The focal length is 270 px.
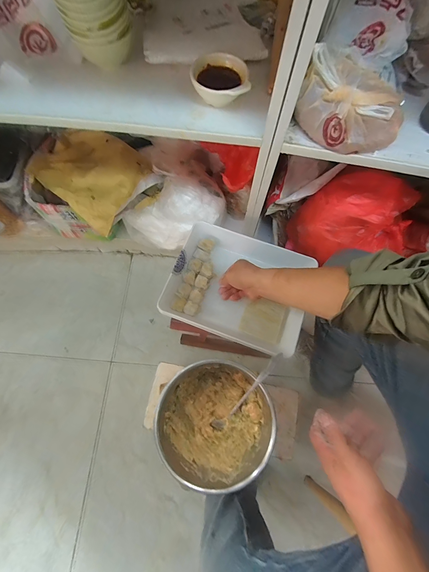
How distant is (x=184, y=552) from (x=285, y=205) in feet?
3.26

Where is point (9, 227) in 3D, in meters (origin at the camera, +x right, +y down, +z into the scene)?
(-0.641, -0.181, 0.836)

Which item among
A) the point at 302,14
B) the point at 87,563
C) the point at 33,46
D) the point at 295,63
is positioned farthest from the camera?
the point at 87,563

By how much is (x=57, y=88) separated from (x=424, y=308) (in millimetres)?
672

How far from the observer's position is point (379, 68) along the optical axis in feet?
1.53

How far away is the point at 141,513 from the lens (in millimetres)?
737

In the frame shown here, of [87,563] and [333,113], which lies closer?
[333,113]

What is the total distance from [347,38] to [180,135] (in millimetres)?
311

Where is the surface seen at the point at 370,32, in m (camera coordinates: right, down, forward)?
(0.252, -0.410, 0.433)

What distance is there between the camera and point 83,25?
0.42 meters

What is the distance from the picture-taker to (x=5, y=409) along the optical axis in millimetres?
770

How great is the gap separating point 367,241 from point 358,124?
28.8cm

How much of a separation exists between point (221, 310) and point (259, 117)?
15.82 inches

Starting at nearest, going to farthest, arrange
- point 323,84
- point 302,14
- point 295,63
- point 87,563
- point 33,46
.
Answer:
1. point 302,14
2. point 295,63
3. point 323,84
4. point 33,46
5. point 87,563

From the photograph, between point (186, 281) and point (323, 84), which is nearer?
point (323, 84)

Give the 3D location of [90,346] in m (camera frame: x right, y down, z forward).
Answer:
(-0.408, 0.198, 0.880)

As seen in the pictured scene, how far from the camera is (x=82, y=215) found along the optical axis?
696mm

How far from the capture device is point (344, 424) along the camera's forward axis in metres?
0.40

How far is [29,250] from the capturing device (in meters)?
0.98

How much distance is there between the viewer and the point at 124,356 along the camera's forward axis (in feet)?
2.88

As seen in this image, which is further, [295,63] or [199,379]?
[199,379]

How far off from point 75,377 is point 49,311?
0.808 feet

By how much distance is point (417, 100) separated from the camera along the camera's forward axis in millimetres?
520
